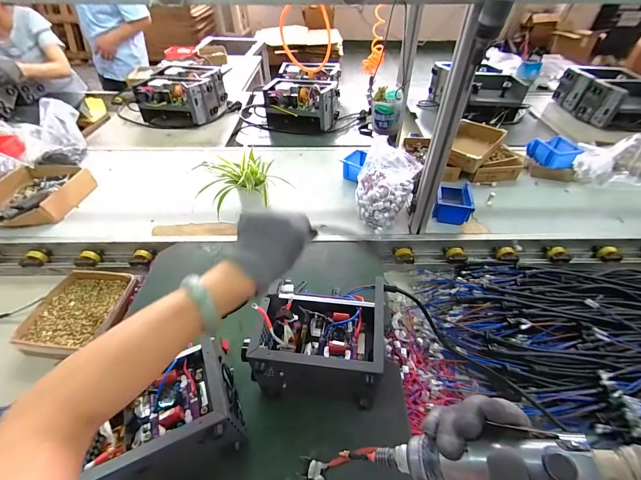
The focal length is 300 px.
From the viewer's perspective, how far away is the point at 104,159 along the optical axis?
3.864 feet

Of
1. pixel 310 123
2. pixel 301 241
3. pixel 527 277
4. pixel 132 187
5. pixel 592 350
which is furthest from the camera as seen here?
pixel 310 123

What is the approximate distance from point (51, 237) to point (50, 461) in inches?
36.58

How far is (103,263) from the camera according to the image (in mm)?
854

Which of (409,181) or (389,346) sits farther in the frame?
(409,181)

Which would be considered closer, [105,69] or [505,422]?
[505,422]

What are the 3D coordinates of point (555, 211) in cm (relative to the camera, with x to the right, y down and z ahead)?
(81.1, -9.8, 99.7)

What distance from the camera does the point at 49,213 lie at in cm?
90.8

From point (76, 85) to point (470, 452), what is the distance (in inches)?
95.18

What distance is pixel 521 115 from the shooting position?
133.6 centimetres

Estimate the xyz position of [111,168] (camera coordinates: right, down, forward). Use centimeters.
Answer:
(-76.7, -26.4, 113.2)

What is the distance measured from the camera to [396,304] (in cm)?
79.0

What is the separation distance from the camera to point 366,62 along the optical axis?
154.5cm

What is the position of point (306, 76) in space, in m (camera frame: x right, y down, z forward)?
(-0.064, -0.786, 1.440)

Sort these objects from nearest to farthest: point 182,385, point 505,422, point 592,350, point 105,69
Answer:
point 505,422 < point 182,385 < point 592,350 < point 105,69

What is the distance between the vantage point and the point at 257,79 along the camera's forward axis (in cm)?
220.2

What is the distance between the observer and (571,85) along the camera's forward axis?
140.1 centimetres

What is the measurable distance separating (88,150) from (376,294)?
51.25 inches

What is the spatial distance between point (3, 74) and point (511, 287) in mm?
2168

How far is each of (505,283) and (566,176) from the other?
57.6 cm

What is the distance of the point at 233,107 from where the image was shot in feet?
4.924

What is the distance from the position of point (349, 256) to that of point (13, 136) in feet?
4.189

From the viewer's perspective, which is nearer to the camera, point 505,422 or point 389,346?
point 505,422
